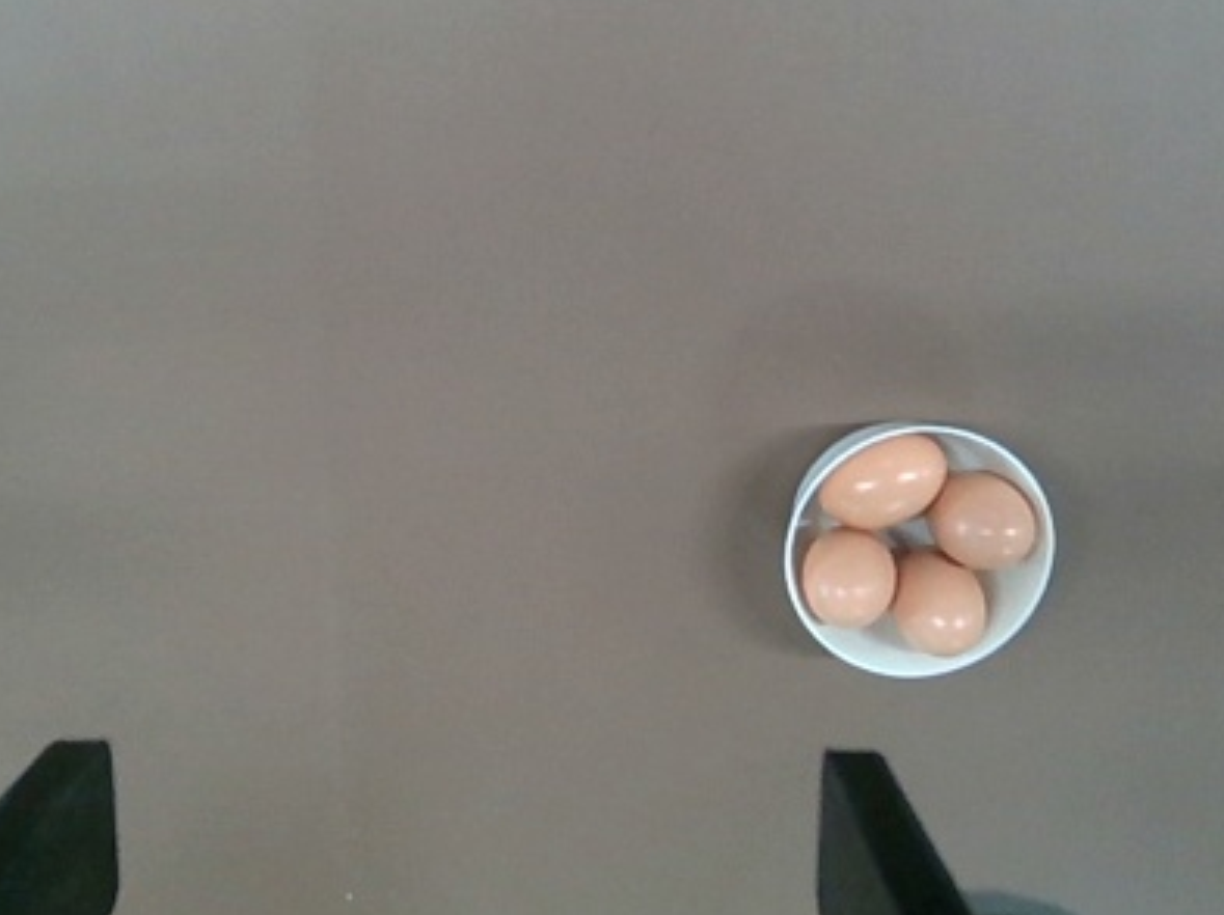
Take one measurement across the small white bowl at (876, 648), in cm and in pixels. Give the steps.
True span ≈ 11.7 cm
Edges: (786, 550), (1054, 550)
Span in pixels = 1054 - 786 = 268 px
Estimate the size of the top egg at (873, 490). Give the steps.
True span ≈ 5.4 cm
Edges: (830, 512), (942, 456)
Span in pixels = √((942 - 830)² + (512 - 456)²) = 125 px
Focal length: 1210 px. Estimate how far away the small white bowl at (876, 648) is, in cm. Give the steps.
Depth = focal length × true span / span in pixels = 1210 × 11.7 / 268 = 52.8 cm
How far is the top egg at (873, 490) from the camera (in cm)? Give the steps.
Depth = focal length × true span / span in pixels = 1210 × 5.4 / 125 = 52.3 cm
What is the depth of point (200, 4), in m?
0.522
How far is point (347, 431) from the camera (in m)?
0.566
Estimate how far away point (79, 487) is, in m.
0.574
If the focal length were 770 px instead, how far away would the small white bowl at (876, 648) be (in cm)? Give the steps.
Depth = focal length × true span / span in pixels = 770 × 11.7 / 268 = 33.6 cm
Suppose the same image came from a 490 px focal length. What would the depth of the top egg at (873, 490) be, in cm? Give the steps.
Depth = focal length × true span / span in pixels = 490 × 5.4 / 125 = 21.2 cm
